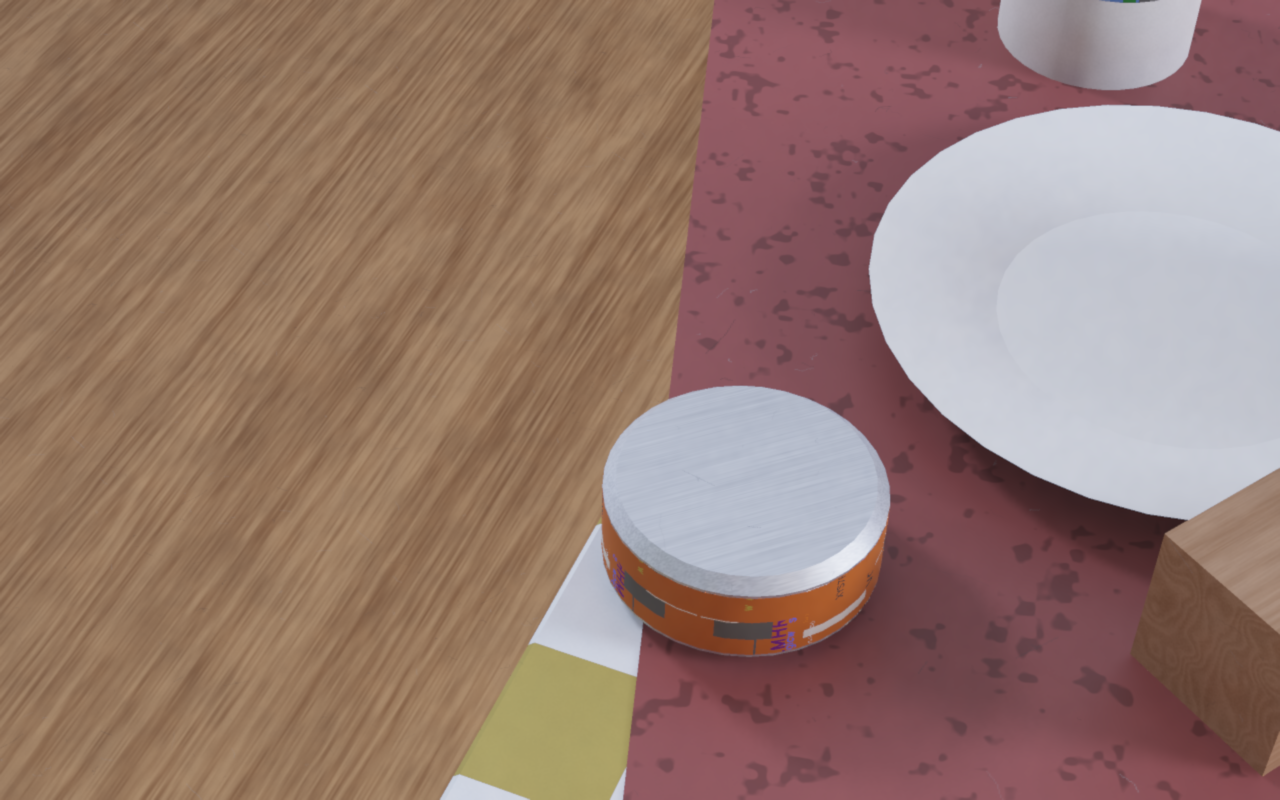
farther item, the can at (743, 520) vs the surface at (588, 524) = the surface at (588, 524)
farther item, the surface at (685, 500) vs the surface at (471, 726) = the surface at (471, 726)
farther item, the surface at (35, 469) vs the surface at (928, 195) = the surface at (35, 469)
